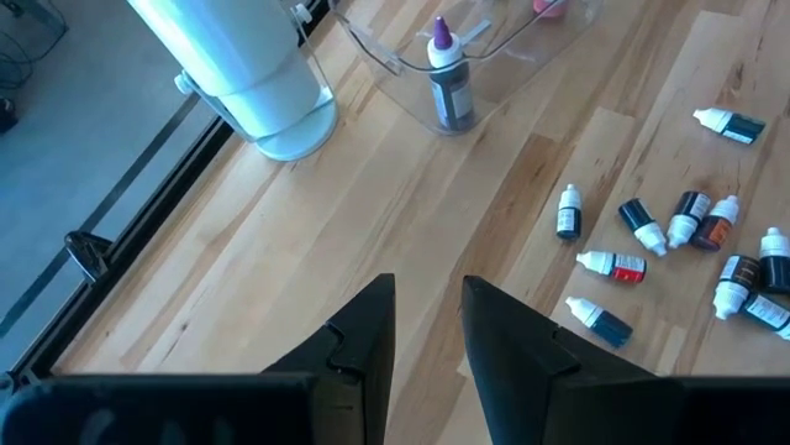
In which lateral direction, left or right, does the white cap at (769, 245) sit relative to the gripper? Looks like right.
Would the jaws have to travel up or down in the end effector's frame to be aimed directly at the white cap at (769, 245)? To aim directly at the white cap at (769, 245), the end effector must shift, in its own frame, down.
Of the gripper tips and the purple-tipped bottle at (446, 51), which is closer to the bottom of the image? The gripper tips are closer to the bottom edge than the purple-tipped bottle at (446, 51).
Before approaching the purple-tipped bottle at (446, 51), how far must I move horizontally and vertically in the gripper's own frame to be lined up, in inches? The gripper should go 1.1 inches right and 3.1 inches up.
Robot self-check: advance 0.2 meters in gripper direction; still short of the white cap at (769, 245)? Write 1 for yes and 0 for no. 0
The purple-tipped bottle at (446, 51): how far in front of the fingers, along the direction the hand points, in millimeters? Approx. 260 millimeters.
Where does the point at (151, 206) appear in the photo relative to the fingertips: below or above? In the photo, the point at (151, 206) is above the fingertips.
